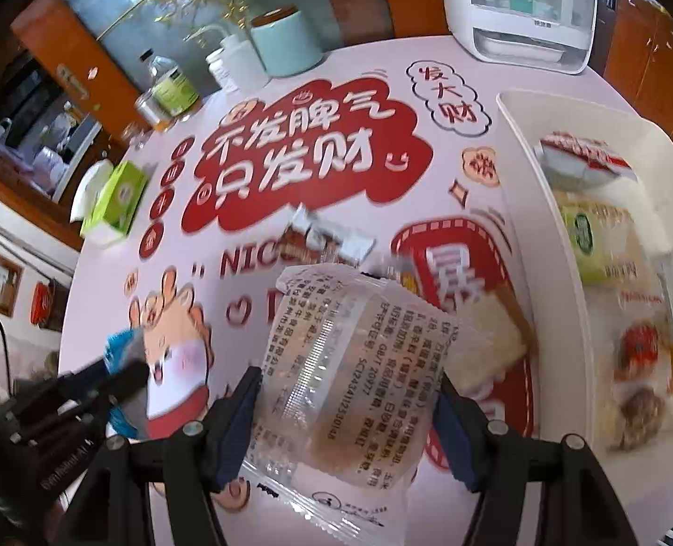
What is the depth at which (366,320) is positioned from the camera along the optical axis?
0.107 m

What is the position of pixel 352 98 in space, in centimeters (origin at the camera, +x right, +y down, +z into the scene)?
(2.2, -25.2, 35.6)

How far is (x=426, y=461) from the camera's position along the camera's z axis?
0.554ft

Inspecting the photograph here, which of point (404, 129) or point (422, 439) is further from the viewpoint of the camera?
point (404, 129)

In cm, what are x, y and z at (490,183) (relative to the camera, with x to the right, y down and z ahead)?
(15.2, -9.2, 24.6)

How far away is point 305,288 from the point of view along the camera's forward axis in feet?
0.398

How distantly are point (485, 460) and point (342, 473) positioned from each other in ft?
0.174

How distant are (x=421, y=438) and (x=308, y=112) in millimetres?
410

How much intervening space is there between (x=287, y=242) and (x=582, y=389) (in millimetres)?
250

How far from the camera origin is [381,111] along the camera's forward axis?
12.92 inches

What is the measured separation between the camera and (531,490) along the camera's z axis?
131 mm

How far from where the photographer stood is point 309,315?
113 mm

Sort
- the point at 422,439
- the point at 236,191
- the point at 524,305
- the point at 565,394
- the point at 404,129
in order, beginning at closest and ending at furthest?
the point at 422,439, the point at 565,394, the point at 524,305, the point at 404,129, the point at 236,191

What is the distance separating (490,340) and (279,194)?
10.07 inches

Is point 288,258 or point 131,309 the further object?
point 131,309

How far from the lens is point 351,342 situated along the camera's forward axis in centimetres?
10.3

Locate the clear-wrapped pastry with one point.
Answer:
(344, 370)

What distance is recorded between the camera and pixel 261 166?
34.1 centimetres
